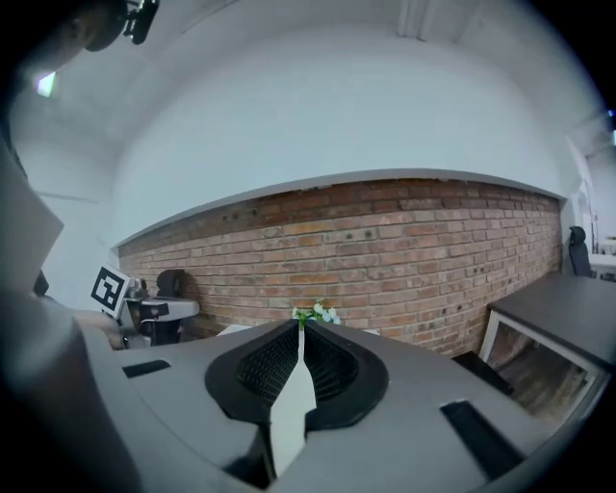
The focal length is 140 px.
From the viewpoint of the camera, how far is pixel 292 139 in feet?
1.688

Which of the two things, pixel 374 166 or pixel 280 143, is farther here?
pixel 280 143

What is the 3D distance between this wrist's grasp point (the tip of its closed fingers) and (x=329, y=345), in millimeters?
38

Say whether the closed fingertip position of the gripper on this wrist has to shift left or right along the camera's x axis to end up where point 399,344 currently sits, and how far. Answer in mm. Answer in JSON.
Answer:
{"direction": "right", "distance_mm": 60}

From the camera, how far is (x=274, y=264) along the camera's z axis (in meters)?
0.691

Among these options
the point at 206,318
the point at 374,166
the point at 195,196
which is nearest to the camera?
the point at 374,166

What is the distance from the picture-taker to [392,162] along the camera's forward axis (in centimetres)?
44.8

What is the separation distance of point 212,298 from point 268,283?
0.413 m

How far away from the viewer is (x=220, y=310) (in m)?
0.761

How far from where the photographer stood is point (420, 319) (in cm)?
55.8

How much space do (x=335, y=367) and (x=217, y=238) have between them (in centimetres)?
87.6

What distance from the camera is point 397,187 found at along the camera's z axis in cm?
57.4

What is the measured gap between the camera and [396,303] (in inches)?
23.04

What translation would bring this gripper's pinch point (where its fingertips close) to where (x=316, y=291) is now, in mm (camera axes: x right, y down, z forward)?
(50, 146, 548)

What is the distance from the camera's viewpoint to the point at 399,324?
0.578 m

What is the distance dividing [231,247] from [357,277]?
65.7 centimetres

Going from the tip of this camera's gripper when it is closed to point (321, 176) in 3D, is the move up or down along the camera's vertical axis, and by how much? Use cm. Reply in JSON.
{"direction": "up", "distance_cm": 31.7}

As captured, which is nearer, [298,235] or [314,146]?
[314,146]

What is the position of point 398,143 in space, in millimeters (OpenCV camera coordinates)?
(357, -404, 438)

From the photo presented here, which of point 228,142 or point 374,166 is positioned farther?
point 228,142

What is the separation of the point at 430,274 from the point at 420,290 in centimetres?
8.8

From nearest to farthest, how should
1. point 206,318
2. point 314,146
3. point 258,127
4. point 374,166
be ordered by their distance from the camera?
1. point 374,166
2. point 314,146
3. point 258,127
4. point 206,318

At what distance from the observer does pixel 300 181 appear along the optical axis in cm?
53.2

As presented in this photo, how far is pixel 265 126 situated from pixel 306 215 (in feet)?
1.506

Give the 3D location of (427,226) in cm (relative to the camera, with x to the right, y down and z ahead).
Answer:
(55.6, -9.8, 55.3)

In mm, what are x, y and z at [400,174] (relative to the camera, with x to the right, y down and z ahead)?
(382, -298, 494)

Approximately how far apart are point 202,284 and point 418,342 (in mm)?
1263
